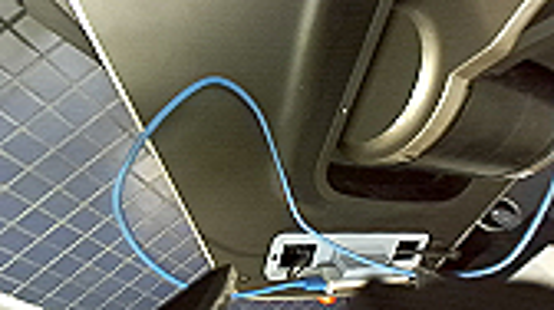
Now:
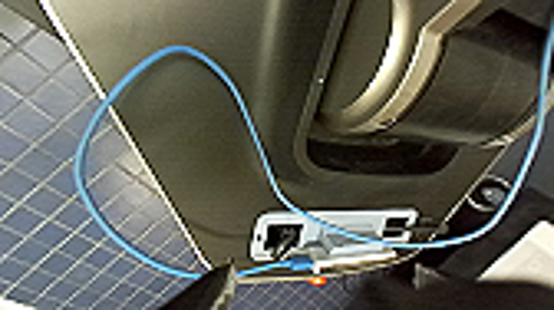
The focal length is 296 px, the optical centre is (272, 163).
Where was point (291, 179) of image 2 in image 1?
[309, 203]
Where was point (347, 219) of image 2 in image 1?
[361, 241]
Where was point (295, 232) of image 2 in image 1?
[308, 252]
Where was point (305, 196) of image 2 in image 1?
[321, 218]
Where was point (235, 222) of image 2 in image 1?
[252, 241]
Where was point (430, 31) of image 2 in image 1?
[457, 76]
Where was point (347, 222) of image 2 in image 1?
[360, 244]
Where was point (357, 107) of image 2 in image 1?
[382, 140]
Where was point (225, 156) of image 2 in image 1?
[248, 178]
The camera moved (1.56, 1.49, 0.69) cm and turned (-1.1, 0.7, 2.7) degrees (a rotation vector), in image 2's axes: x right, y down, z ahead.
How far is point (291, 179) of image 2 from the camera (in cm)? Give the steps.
Match in image 1: (309, 203)
Lens distortion: small
Corrected for the turn = (309, 203) rotated by (1.1, -0.7, -2.7) degrees = (307, 195)
Disparity in x = 307 - 291 = 16 px
Pixels from centre = 307 - 272 = 35 px
Depth = (focal length × move right - pixels from centre × move ahead) / disparity = (296 × 1.56 - 35 × 0.69) / 16 = (461.76 - 24.15) / 16 = 437.61 / 16 = 27.4 cm
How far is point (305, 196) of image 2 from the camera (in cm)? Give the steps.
Match in image 1: (321, 218)
Lens distortion: small
Corrected for the turn = (321, 218) rotated by (1.1, -0.7, -2.7) degrees = (320, 210)
Disparity in x = 320 - 305 = 15 px
Pixels from centre = 320 - 272 = 48 px
Depth = (focal length × move right - pixels from centre × move ahead) / disparity = (296 × 1.56 - 48 × 0.69) / 15 = (461.76 - 33.12) / 15 = 428.64 / 15 = 28.6 cm
